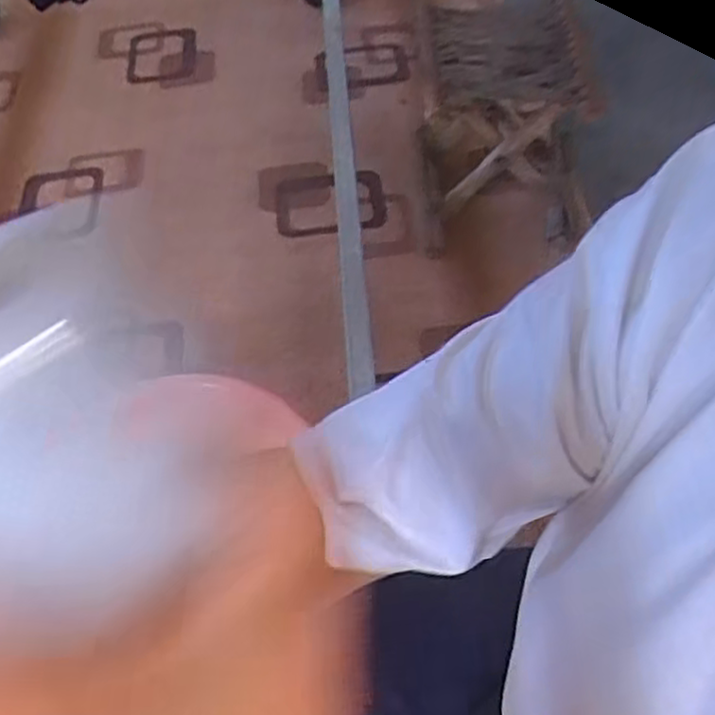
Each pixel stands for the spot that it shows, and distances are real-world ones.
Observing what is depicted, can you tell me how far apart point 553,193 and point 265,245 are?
0.481 m

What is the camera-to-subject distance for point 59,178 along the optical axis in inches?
55.44

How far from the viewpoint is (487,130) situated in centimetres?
128.8

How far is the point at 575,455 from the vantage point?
0.777ft

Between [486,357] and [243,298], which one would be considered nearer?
[486,357]

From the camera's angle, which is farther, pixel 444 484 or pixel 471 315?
pixel 471 315

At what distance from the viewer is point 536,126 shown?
1054mm

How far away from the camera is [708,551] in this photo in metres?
0.198

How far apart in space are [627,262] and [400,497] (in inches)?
4.42

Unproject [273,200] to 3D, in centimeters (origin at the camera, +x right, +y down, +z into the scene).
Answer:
(-14.9, -27.8, 133.1)

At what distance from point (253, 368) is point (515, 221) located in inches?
18.11

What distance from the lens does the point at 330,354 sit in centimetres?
111.5

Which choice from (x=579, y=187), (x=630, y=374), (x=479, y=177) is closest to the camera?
(x=630, y=374)

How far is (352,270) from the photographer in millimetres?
970

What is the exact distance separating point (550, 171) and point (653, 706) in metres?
1.074

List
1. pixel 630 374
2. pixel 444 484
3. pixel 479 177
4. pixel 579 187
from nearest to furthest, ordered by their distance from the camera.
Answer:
pixel 630 374
pixel 444 484
pixel 479 177
pixel 579 187

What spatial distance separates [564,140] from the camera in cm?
116.6

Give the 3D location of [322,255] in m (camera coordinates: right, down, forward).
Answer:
(-0.059, -0.173, 1.270)

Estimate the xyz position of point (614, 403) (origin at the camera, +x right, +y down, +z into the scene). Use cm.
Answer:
(7.7, 1.4, 22.1)

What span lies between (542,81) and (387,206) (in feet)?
1.050

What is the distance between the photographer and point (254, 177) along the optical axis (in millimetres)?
1333

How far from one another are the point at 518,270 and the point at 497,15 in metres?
0.359

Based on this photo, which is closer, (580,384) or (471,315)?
(580,384)
